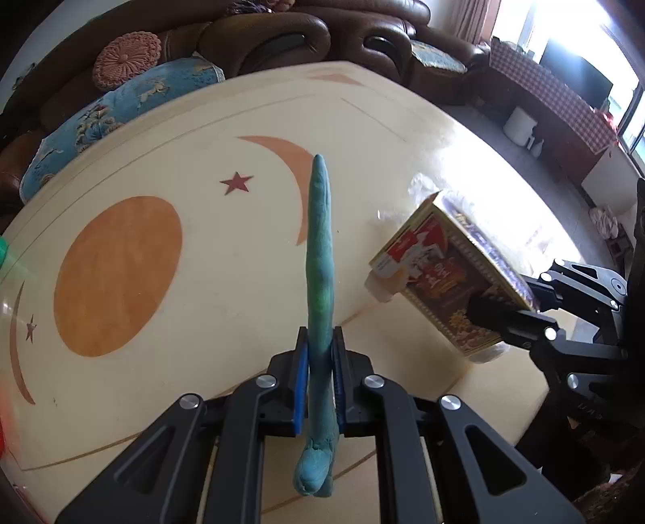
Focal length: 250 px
Distance of the spot at pixel (126, 267) from the lens? In cm, please. Use a full sentence. -> From the viewpoint of this photo, the spot at pixel (126, 267) is 19.6 centimeters away.
please estimate depth for the spot at pixel (117, 248)
In cm, please. Use a full sentence. -> Relative to the camera, the spot at pixel (117, 248) sits at a depth of 20.4 centimeters.
How far from the camera would you say the worktop @ (222, 250) is? In cm, please. Use a full sentence. -> The depth of the worktop @ (222, 250) is 21.4 centimeters.
